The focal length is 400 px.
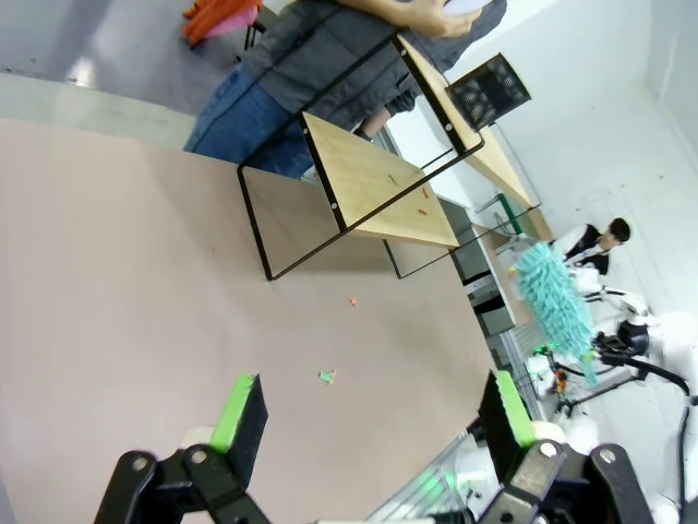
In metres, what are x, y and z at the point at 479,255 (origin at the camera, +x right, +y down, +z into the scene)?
(0.740, -0.067, 2.162)

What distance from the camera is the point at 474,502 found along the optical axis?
2.922 feet

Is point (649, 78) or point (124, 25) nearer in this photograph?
point (124, 25)

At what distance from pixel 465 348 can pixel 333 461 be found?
0.61 metres

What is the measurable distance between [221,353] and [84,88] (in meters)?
1.59

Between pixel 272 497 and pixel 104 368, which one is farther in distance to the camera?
pixel 272 497

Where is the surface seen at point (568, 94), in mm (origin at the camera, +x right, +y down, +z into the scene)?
(1784, -1406, 2648)

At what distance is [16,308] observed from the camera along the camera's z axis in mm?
287

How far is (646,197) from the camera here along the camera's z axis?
2695 mm

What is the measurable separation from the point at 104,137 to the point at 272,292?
333mm

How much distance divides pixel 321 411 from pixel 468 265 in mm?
1831

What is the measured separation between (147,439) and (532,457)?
384mm

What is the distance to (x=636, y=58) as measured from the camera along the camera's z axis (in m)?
2.23

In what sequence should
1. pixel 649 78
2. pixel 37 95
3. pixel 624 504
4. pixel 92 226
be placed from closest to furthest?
pixel 624 504 < pixel 92 226 < pixel 37 95 < pixel 649 78

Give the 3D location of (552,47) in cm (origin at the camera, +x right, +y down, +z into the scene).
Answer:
(134.1, -145.1, 207.7)

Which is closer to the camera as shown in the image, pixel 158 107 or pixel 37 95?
pixel 37 95

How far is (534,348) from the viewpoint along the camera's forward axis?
2183 millimetres

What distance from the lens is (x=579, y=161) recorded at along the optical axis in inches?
119.97

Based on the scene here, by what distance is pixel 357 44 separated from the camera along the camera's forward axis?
2.220 ft

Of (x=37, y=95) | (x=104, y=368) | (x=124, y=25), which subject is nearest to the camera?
(x=104, y=368)

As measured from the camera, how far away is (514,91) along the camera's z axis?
45.9 cm

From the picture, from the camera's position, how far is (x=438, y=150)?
1807 millimetres

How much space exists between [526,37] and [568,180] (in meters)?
1.58
